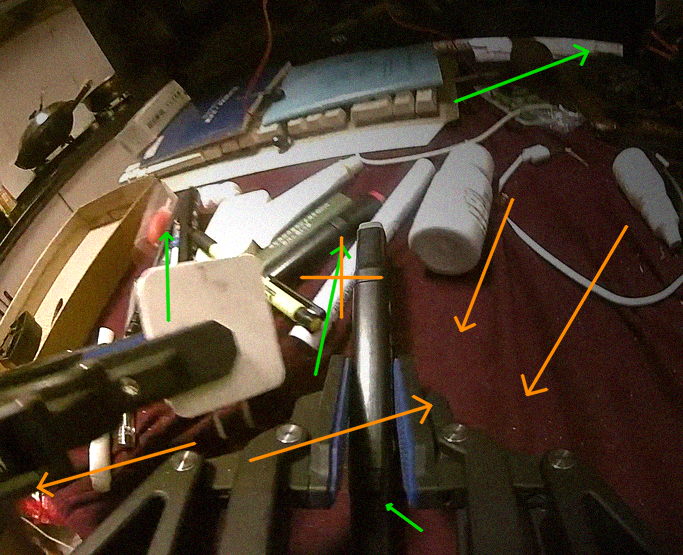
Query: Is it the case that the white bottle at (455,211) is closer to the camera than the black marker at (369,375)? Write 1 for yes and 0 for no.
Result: 0
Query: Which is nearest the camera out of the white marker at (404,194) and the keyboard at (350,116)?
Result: the white marker
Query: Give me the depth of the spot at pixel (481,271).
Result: 6.2 in
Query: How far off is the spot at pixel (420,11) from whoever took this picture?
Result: 10.9 in
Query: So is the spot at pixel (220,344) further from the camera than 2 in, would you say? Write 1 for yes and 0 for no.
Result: 1
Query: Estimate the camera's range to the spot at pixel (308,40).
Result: 13.2 in
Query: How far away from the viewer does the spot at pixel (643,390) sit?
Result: 3.6 in
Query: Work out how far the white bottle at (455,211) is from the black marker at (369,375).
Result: 3.2 in
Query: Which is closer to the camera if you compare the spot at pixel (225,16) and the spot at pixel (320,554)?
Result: the spot at pixel (320,554)
